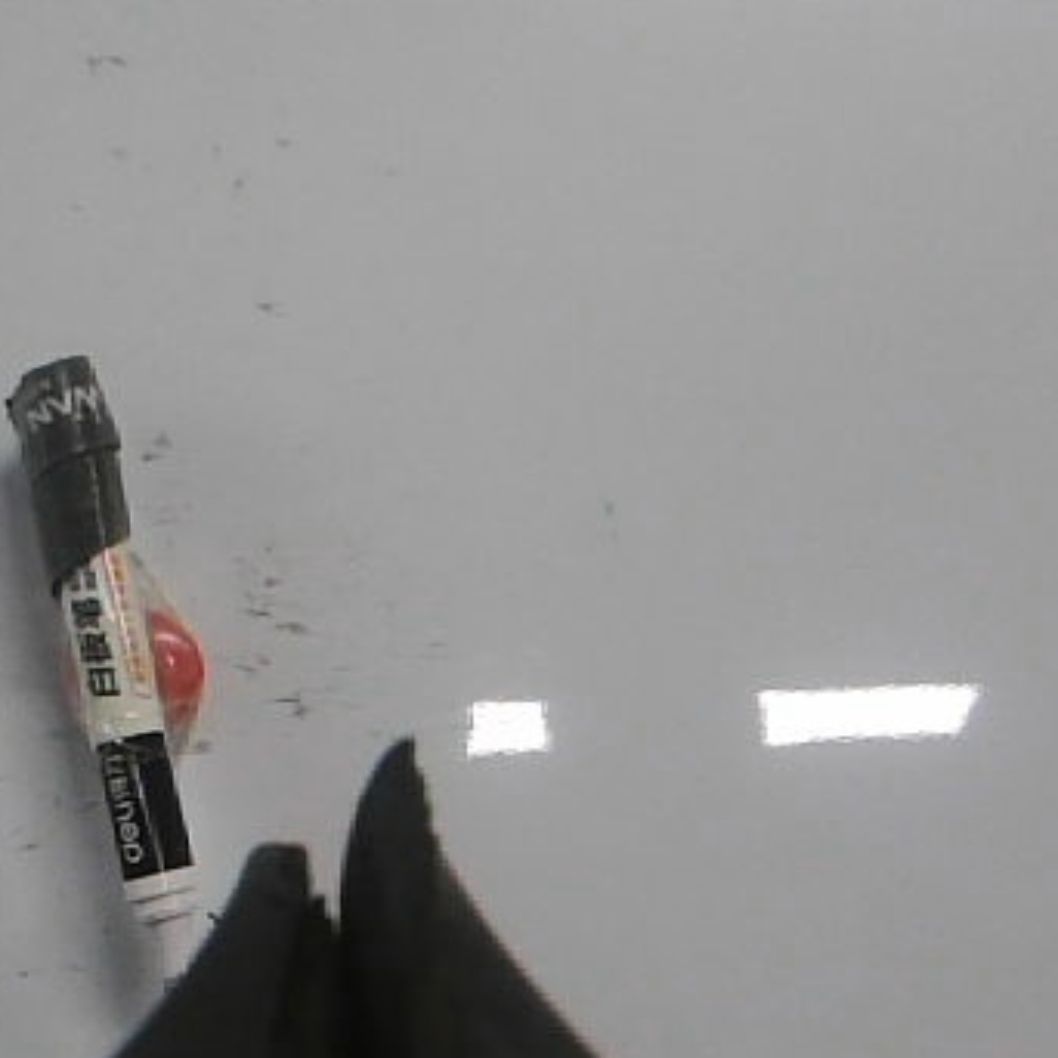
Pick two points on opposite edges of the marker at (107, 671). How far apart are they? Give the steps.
Real size ≈ 1.7 cm
Opposite edges: (75, 679), (157, 659)
Size in the image = √((157 − 75)² + (679 − 659)²) = 84 px
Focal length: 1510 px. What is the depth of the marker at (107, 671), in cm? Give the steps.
Depth = focal length × real size ÷ size in the image = 1510 × 1.7 ÷ 84 = 30.6 cm
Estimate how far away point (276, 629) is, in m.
0.337
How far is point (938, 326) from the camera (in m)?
0.347
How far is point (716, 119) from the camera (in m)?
0.354
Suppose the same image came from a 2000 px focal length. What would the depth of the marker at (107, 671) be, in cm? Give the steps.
Depth = focal length × real size ÷ size in the image = 2000 × 1.7 ÷ 84 = 40.5 cm
